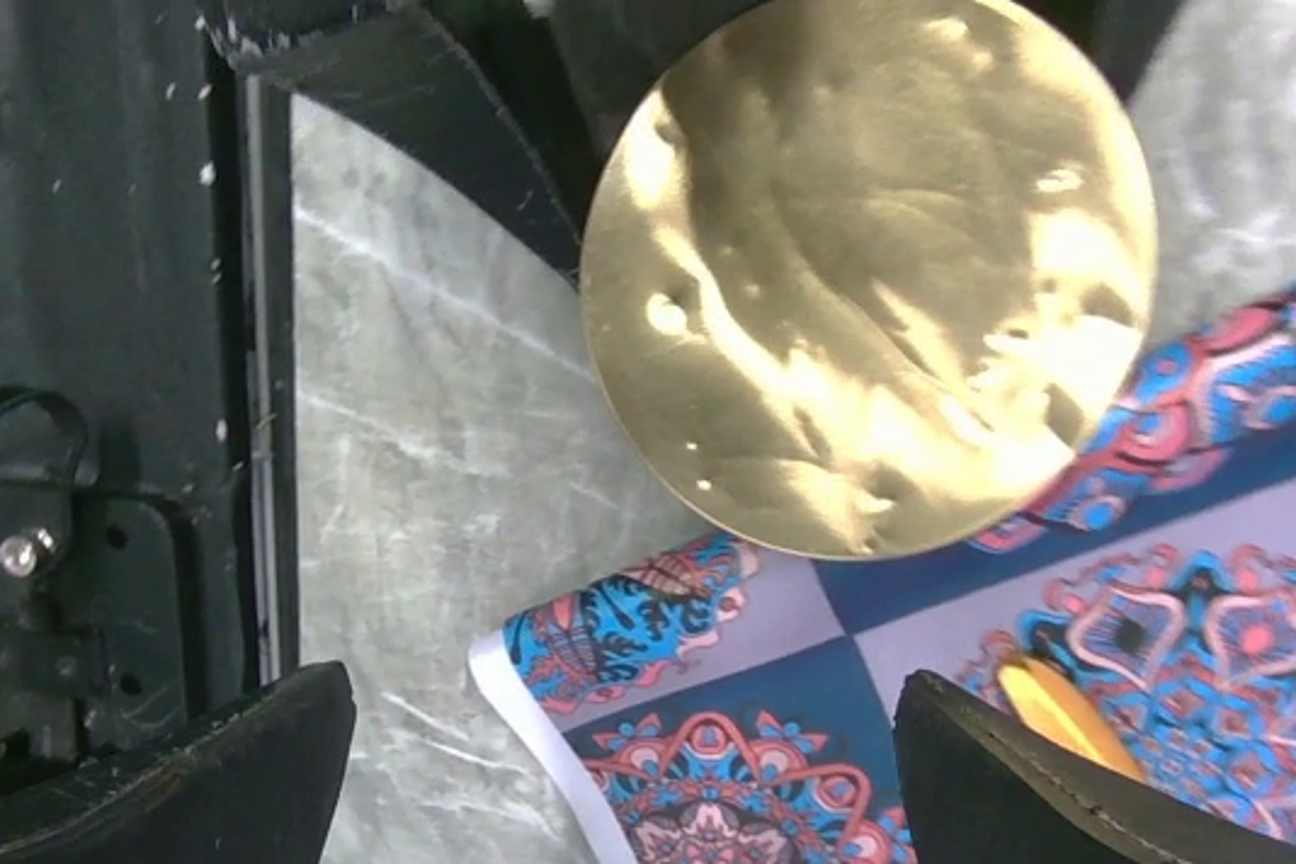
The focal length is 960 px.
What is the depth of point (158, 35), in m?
0.204
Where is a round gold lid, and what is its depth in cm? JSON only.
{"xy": [870, 243], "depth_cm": 13.7}
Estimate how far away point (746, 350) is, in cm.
14.3
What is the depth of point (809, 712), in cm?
23.1
